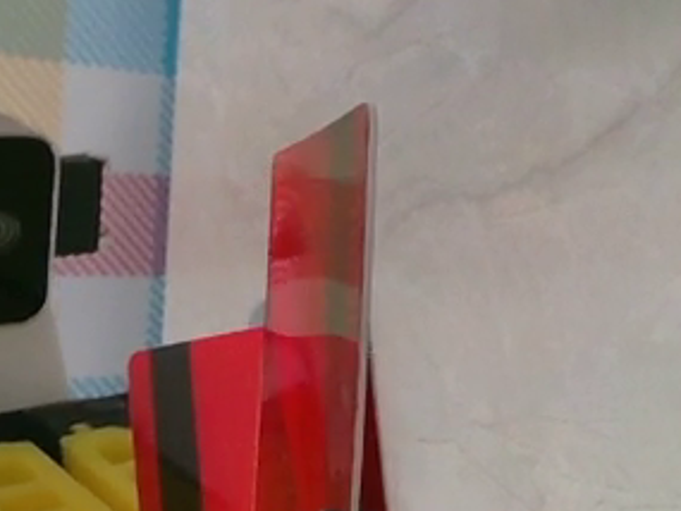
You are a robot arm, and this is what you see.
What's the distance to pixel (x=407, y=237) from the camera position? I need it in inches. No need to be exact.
Roughly 19 in.
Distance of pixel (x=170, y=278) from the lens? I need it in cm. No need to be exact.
That's 75 cm.
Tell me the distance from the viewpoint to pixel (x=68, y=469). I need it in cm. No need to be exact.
The camera is 17 cm from pixel (x=68, y=469).
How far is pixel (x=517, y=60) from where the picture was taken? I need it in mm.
421 mm, roughly.
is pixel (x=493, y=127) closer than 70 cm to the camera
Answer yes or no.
Yes.
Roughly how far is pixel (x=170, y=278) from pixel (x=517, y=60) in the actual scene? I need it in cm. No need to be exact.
Estimated: 41 cm.
